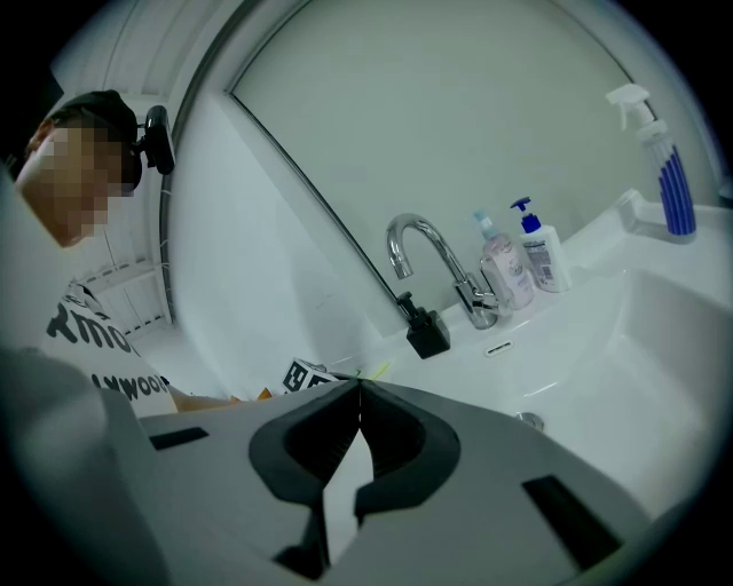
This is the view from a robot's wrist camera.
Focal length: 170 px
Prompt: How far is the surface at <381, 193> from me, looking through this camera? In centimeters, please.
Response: Maybe 51 centimeters.

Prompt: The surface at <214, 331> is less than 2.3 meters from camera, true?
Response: yes

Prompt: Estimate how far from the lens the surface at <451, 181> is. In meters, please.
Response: Maybe 0.42 meters.

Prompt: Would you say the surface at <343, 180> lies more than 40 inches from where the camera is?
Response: no

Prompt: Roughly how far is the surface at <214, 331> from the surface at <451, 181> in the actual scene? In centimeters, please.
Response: Straight line: 174 centimeters.

